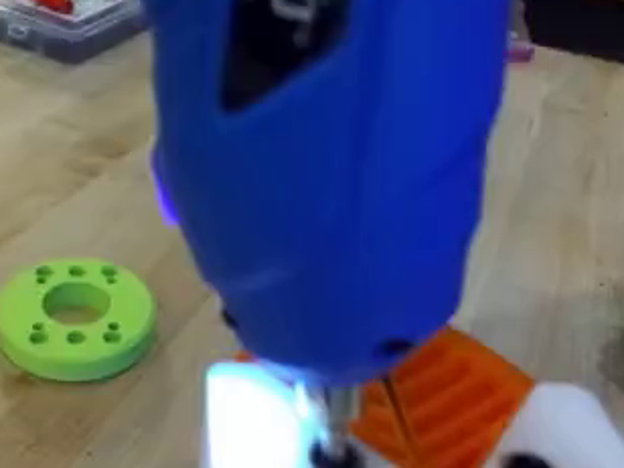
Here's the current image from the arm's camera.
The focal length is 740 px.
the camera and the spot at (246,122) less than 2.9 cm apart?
no
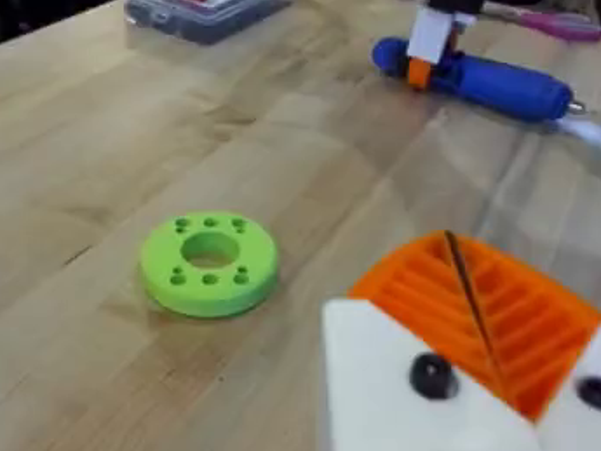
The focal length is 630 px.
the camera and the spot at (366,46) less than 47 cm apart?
no
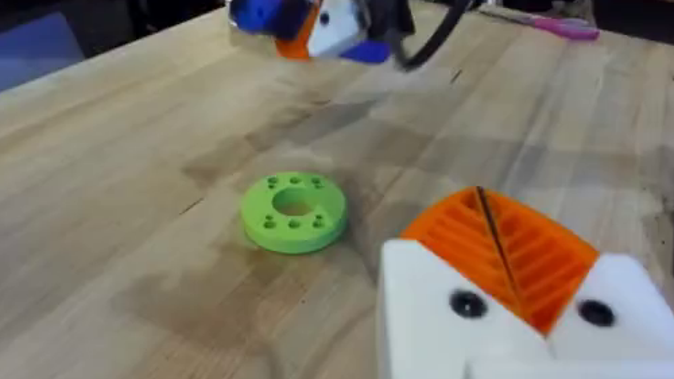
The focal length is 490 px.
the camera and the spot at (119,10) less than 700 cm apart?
yes
